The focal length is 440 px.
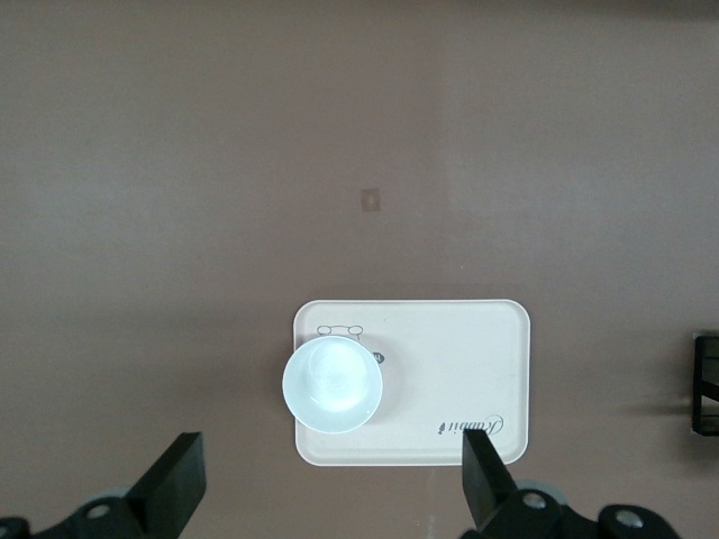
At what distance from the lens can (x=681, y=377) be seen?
57.2cm

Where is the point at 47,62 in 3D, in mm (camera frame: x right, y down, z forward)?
(-407, -274, 558)

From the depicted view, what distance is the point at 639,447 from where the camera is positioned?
1.893 ft

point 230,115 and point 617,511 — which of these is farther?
point 230,115

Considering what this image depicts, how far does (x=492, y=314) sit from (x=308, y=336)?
24.2 centimetres

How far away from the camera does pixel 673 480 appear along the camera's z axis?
0.58 metres

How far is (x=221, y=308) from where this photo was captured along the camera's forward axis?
0.57 metres

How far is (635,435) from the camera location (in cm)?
57.6

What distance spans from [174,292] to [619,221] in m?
0.59

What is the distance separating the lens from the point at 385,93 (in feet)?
1.83

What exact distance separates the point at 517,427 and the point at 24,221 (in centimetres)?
70.5

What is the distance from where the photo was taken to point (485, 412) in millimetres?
574

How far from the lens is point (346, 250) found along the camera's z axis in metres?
0.57

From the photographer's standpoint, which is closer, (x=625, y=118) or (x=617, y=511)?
(x=617, y=511)

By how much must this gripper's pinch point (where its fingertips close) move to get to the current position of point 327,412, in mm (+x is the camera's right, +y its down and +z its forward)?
(-35, 113, 385)

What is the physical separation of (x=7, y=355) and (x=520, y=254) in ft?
2.28

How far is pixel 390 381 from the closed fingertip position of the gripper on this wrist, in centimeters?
42.0

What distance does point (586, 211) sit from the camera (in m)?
0.56

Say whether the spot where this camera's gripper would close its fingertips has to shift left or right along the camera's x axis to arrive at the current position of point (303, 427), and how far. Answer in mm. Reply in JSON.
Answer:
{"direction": "left", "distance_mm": 68}

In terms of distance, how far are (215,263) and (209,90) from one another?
8.80 inches

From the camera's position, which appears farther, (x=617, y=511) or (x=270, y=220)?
(x=270, y=220)

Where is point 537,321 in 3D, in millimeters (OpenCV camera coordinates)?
(229, 62, 570)

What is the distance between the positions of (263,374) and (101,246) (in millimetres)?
272

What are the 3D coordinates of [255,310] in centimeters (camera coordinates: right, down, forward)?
(-14.1, 4.7, 57.2)

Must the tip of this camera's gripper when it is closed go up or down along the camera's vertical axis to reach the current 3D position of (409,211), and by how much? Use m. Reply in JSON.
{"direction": "up", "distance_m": 0.143}
